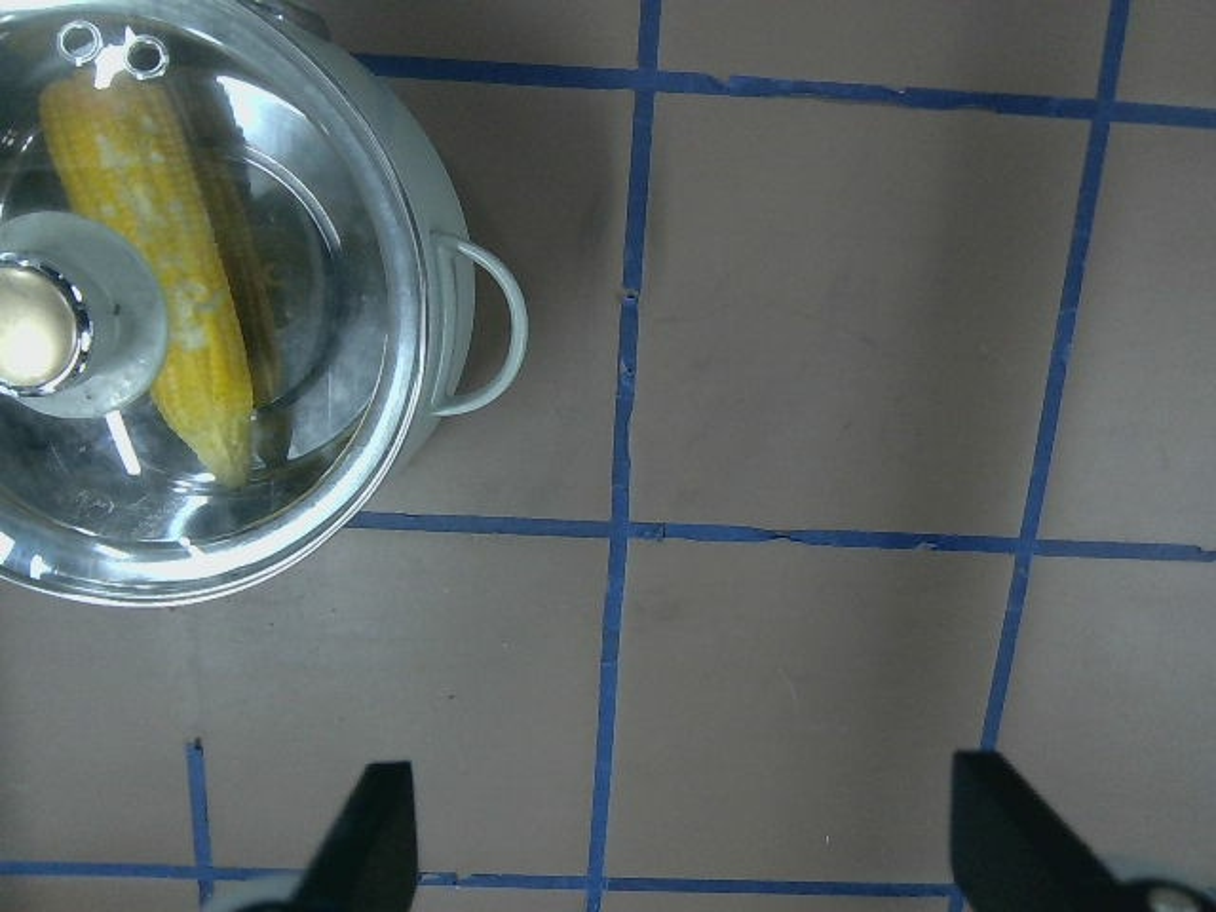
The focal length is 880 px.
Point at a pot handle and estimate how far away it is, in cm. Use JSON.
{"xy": [491, 327], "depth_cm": 46.7}
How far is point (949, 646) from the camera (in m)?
0.525
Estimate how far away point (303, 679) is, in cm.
51.6
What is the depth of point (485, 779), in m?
0.537
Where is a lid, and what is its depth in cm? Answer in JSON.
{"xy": [303, 401], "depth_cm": 41.9}
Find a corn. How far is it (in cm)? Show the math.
Position in the image: (162, 247)
Opposite edges: (94, 86), (247, 469)
Size in pixels = √((247 − 94)² + (469 − 86)²) = 412 px
Actual size ≈ 16.9 cm
Depth = focal length × actual size ÷ size in pixels = 880 × 16.9 ÷ 412 = 36.1 cm
